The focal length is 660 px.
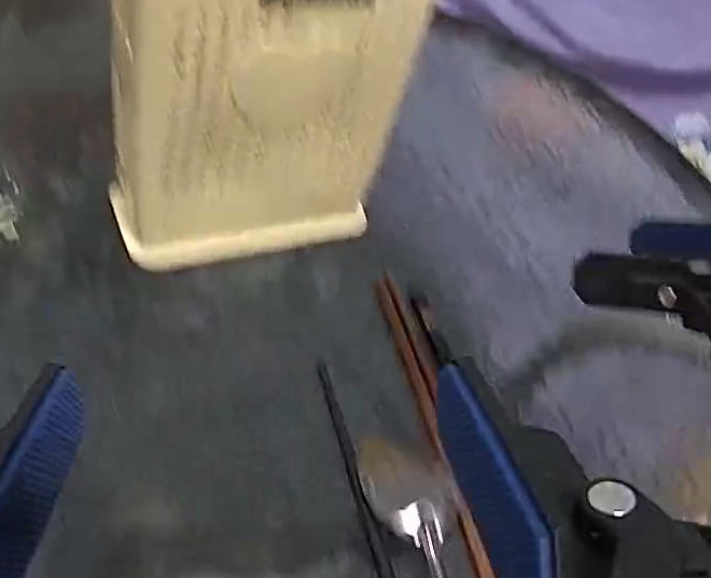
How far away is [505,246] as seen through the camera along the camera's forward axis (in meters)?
0.400

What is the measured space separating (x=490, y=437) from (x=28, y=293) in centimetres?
26.0

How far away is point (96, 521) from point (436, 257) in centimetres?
23.4

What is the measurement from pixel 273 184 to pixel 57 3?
1.151 feet

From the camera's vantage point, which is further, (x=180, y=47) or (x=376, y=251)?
(x=376, y=251)

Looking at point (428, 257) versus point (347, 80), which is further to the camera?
point (428, 257)

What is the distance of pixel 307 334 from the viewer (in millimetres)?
316

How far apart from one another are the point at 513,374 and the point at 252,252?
149mm

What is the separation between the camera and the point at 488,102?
531 mm

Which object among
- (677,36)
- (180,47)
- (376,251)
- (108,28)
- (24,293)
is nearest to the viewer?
(180,47)

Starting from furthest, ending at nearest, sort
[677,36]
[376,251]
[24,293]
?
[677,36] → [376,251] → [24,293]

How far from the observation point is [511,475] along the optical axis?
0.298 feet

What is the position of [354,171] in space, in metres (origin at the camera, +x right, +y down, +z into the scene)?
(0.000, -0.061, 0.343)

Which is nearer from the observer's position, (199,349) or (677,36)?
(199,349)

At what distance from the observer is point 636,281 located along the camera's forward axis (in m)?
0.202

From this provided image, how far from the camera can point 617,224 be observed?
44.7 cm

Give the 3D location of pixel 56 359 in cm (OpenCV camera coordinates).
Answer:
(-13.0, 3.4, 27.0)

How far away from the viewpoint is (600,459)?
30.1 centimetres

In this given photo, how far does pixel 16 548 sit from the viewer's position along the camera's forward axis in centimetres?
8.0

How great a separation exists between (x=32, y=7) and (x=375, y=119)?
14.91 inches

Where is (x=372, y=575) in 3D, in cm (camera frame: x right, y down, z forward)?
(0.9, 11.1, 24.0)

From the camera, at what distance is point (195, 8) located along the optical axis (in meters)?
0.227

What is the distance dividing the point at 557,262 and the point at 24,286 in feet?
1.004
